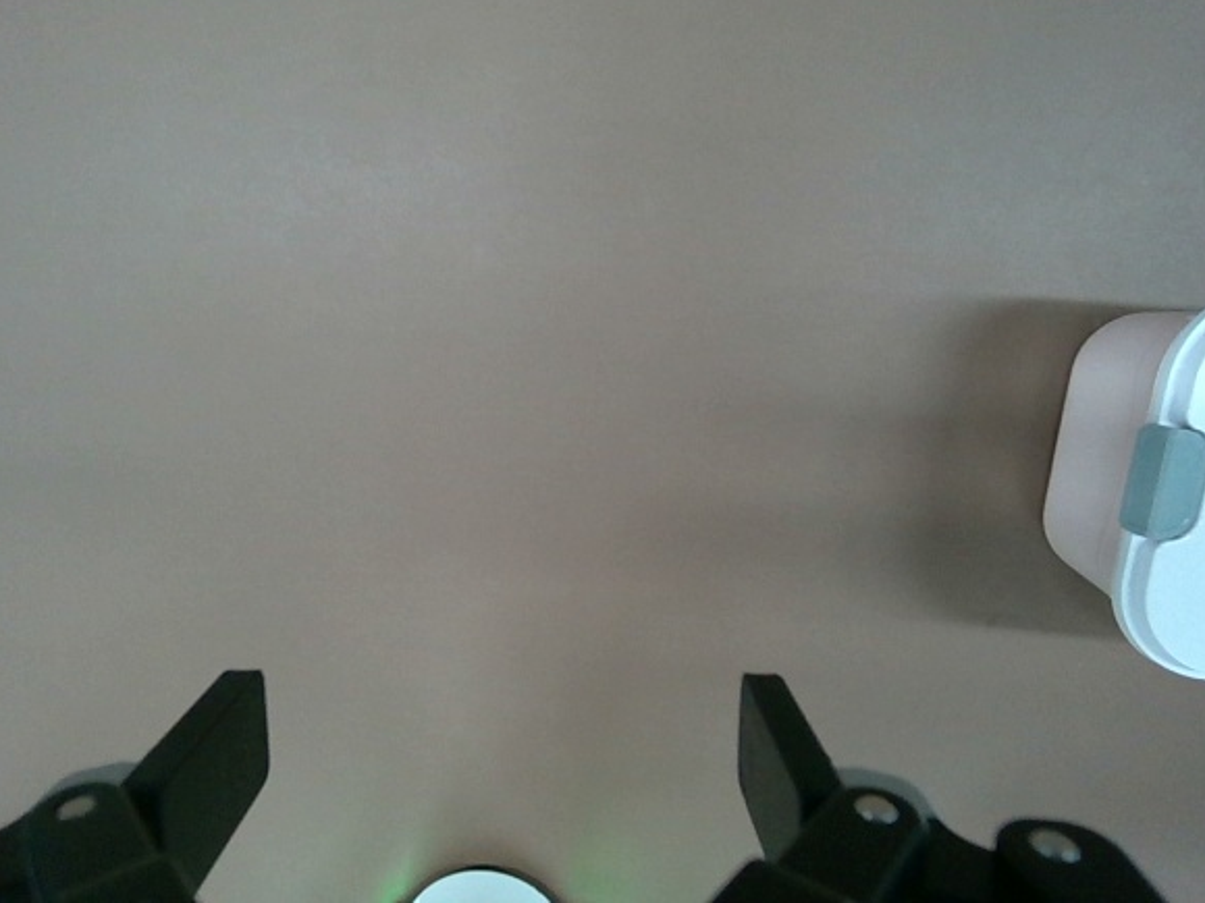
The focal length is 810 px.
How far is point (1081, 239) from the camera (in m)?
0.583
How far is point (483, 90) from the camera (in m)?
0.583
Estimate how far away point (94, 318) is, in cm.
62.7
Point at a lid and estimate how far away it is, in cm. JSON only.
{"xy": [1162, 576], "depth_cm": 46.7}
